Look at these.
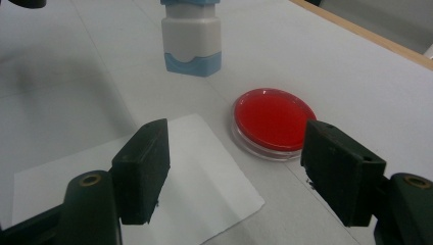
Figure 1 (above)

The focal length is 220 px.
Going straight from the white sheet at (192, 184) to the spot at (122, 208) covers ten centimetres.
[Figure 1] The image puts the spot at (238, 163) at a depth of eighteen centimetres.
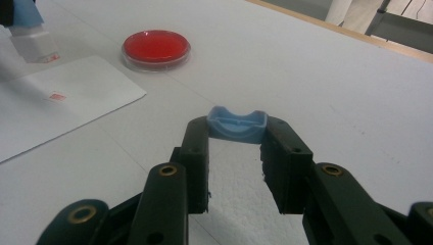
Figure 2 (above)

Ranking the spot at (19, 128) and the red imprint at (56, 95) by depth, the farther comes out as the red imprint at (56, 95).
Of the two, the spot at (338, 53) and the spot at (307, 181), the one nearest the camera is the spot at (307, 181).
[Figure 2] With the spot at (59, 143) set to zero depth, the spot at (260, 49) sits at fourteen centimetres.
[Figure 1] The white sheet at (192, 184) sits sixteen centimetres from the camera.
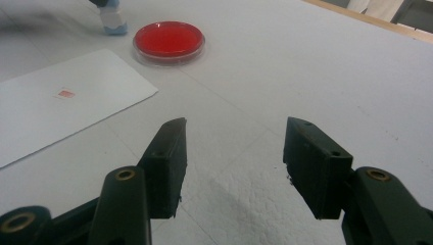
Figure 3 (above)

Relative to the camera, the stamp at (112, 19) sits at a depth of twenty-six centimetres.
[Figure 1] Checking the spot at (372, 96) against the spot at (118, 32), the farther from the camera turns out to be the spot at (118, 32).
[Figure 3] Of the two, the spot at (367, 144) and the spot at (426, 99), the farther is the spot at (426, 99).
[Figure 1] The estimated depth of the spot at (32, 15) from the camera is thirty-one centimetres.
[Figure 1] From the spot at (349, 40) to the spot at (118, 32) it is thirty-five centimetres.
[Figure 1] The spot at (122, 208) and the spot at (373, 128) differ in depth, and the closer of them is the spot at (122, 208).
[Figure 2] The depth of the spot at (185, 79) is twenty-four centimetres.
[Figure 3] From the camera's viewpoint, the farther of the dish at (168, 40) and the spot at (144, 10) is the spot at (144, 10).
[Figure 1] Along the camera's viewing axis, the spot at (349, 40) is thirty-five centimetres out.
